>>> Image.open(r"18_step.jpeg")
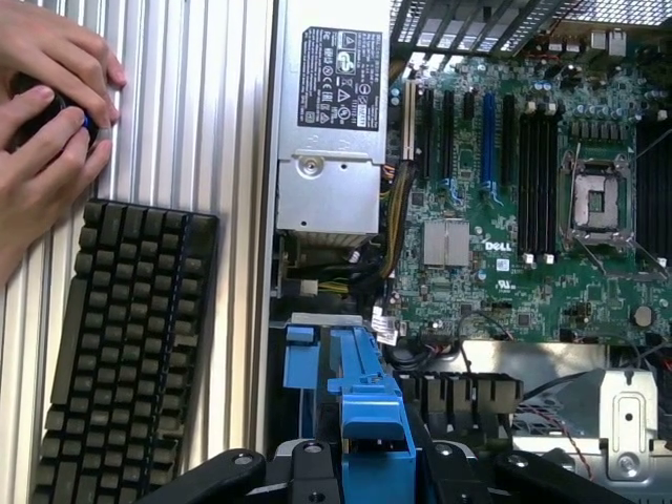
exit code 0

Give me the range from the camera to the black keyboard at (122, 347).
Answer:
~0.38m.
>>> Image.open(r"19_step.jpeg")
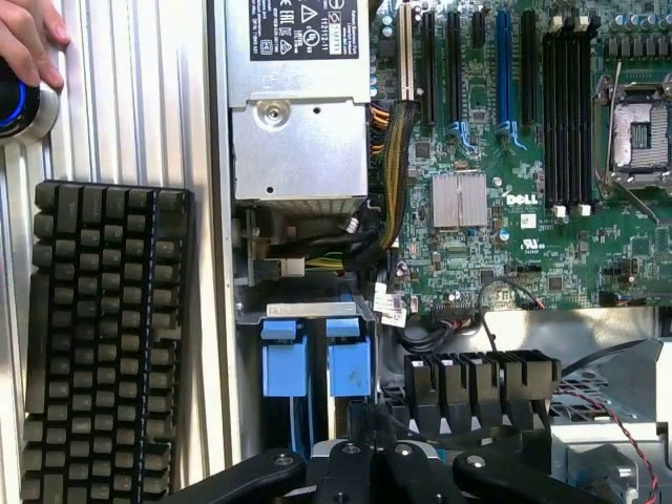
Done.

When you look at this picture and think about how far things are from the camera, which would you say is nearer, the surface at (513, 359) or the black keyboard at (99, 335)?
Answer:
The surface at (513, 359).
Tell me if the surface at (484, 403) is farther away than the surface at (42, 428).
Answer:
No.
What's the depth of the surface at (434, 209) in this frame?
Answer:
~0.34m.
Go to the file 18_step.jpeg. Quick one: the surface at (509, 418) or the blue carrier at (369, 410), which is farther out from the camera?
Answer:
The surface at (509, 418).
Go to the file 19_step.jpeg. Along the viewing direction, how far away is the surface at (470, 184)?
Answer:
~0.34m.
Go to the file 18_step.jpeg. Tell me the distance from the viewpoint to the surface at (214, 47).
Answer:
~0.43m.
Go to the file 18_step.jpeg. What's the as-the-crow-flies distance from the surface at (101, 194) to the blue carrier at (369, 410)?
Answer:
~0.41m.
